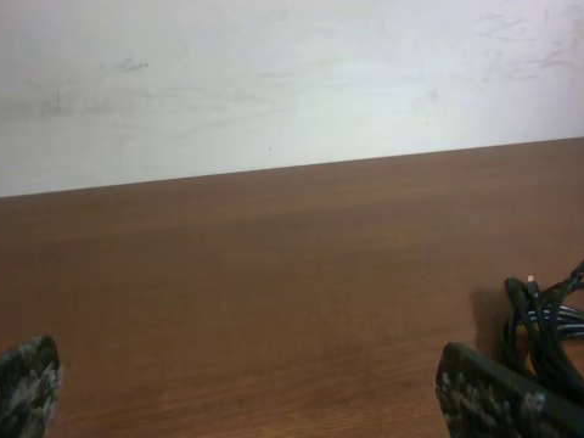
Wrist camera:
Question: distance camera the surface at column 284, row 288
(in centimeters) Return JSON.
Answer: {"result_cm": 38.5}

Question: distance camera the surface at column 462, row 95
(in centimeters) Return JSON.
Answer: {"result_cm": 67.2}

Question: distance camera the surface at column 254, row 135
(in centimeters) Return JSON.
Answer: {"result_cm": 62.1}

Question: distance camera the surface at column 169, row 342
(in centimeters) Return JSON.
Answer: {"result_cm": 32.2}

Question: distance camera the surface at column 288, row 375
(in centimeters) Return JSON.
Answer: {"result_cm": 29.6}

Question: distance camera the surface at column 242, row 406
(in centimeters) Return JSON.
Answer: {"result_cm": 27.2}

